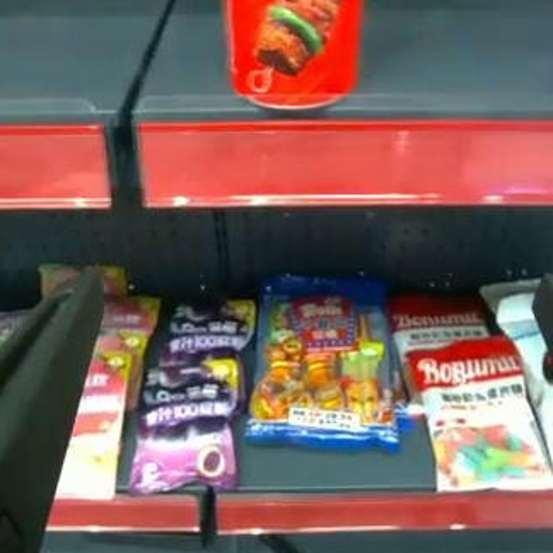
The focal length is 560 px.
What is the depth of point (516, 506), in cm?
57.5
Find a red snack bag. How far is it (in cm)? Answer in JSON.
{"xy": [470, 374], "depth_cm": 61.5}
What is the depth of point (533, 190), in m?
0.274
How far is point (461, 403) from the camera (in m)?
0.603
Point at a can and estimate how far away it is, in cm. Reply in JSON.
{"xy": [294, 36], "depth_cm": 24.9}
